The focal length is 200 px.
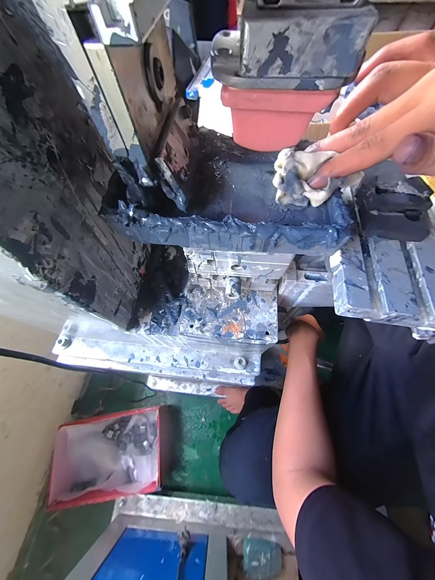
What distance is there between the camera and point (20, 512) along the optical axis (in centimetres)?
68.4

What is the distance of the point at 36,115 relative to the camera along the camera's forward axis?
0.397 ft

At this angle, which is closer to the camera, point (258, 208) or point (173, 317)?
point (258, 208)

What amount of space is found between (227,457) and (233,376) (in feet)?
0.502

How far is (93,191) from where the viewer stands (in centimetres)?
17.4

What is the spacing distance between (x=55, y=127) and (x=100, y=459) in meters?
1.041

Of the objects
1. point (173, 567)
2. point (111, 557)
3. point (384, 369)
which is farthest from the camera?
point (111, 557)

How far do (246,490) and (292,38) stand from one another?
0.516 metres

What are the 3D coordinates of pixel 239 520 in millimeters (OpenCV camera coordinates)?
(71, 757, 661)

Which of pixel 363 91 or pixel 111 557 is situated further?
pixel 111 557

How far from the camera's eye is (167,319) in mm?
272

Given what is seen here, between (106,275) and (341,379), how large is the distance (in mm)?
479

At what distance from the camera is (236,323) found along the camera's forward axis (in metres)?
0.240

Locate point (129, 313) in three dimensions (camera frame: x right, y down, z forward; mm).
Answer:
(-113, 31, 260)

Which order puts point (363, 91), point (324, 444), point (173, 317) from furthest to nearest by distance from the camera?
1. point (324, 444)
2. point (173, 317)
3. point (363, 91)

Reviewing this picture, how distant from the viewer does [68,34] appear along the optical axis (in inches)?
3.10

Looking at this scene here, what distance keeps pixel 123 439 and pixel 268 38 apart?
1073 mm

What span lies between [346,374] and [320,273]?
12.50 inches

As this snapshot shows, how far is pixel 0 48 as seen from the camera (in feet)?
0.330

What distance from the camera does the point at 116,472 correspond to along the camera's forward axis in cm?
74.0

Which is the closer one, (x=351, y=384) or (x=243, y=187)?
(x=243, y=187)

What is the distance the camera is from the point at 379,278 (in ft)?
0.565

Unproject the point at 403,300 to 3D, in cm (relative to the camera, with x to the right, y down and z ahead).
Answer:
(14.9, 0.9, 16.1)
